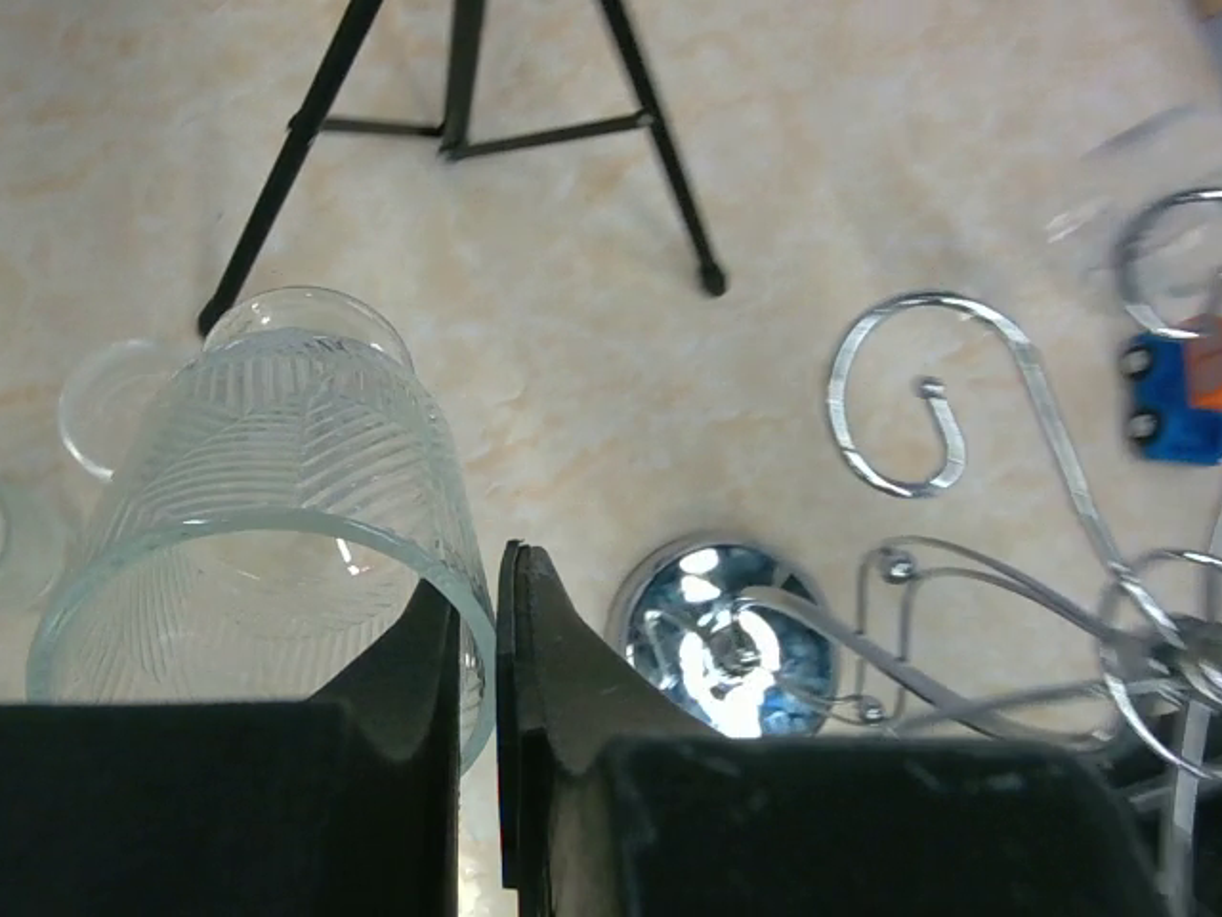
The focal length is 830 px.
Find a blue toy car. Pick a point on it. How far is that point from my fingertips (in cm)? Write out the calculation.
Where the fingertips would meet: at (494, 566), depth ≈ 14.9 cm
Blue toy car: at (1180, 434), depth ≈ 55.9 cm
Ahead = object depth - fingertip depth = 55.9 - 14.9 = 41.0 cm
Right of the fingertips ≈ 47.1 cm
Down from the fingertips ≈ -3.6 cm
Straight-line distance = √(ahead² + right² + down²) = √(41.0² + 47.1² + (-3.6)²) = 62.5 cm
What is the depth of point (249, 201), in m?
0.550
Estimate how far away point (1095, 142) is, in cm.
64.0
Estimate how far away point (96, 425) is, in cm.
33.8
